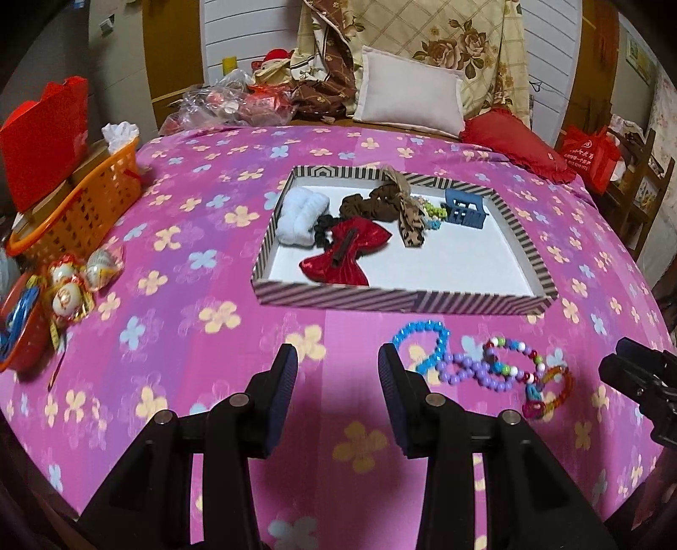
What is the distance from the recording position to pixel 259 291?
22.5 centimetres

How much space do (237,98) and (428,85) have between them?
684 mm

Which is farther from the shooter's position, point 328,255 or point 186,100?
point 186,100

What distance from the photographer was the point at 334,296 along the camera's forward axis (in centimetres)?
22.4

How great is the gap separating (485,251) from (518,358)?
0.503 feet

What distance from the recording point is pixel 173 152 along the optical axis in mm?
483

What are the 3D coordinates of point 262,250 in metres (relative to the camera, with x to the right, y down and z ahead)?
(-0.073, -0.033, 0.241)

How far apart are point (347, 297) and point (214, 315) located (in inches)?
5.18

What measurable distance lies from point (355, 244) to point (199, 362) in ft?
0.63

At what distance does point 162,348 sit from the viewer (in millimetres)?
205

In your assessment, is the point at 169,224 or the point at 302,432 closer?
the point at 302,432

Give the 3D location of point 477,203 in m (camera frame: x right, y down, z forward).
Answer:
(0.208, -0.121, 0.337)

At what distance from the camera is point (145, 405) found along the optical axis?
16.7 centimetres

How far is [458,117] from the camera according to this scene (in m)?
0.72

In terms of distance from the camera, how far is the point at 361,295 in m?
0.22

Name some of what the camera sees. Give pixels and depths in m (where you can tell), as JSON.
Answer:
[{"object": "pink sheet", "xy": [178, 322], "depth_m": 0.225}, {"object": "red bow", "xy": [343, 254], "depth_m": 0.251}, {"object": "white scrunchie", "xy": [298, 214], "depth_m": 0.274}, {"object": "striped tray", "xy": [381, 298], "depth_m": 0.224}, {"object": "brown scrunchie", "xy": [372, 203], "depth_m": 0.319}, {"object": "orange basket", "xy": [81, 212]}]

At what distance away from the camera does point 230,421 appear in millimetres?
66

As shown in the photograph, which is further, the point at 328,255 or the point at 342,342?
the point at 328,255
